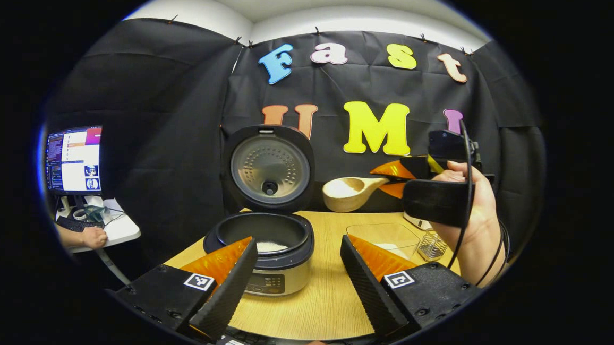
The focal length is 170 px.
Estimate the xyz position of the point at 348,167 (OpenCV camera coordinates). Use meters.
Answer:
(0.199, -0.027, 0.787)

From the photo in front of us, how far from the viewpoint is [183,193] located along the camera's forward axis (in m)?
0.722

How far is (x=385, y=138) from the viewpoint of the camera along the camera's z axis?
0.725m

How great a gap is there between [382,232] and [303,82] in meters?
0.889

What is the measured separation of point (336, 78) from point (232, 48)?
0.774 metres

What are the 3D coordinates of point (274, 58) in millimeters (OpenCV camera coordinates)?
(-198, -807, 811)

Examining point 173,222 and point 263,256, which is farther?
point 173,222

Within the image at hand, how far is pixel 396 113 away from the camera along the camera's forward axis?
26.97 inches

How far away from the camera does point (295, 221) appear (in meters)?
0.360

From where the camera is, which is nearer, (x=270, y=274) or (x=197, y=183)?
(x=270, y=274)

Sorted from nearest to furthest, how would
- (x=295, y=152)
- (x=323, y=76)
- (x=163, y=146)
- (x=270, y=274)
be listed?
1. (x=270, y=274)
2. (x=295, y=152)
3. (x=163, y=146)
4. (x=323, y=76)

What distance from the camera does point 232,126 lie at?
2.782 ft

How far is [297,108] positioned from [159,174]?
0.831 m

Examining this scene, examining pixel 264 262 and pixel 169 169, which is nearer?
pixel 264 262

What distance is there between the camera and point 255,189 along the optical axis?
0.387m

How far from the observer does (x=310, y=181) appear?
38.0cm

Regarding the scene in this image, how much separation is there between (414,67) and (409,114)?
0.351m

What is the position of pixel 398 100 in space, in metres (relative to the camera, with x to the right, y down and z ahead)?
(0.459, -0.400, 0.676)

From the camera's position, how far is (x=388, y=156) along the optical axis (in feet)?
2.402

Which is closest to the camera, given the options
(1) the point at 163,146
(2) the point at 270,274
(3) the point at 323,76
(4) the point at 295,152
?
(2) the point at 270,274

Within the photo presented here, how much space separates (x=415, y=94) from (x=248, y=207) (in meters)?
0.929

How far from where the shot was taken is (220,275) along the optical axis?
0.074 metres

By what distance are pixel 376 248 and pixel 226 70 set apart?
119.3 centimetres
